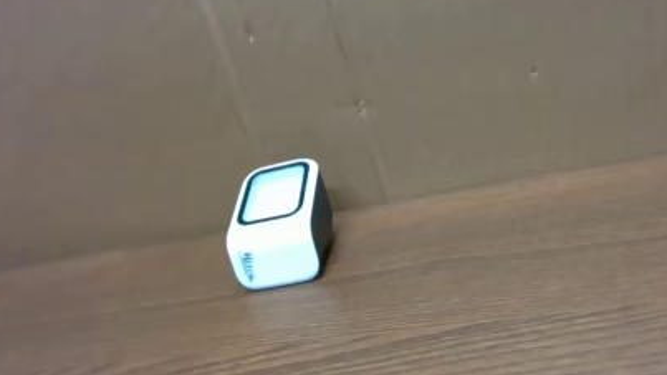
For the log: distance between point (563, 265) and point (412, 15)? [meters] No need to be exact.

They're about 0.30 m apart.

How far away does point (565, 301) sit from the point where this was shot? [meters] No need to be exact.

0.38 m.

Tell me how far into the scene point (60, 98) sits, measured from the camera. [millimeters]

Point (60, 98) sits about 743 mm away.

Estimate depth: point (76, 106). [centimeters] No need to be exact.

The depth is 74 cm.

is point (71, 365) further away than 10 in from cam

yes

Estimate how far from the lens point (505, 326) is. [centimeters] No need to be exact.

Approximately 38 cm.

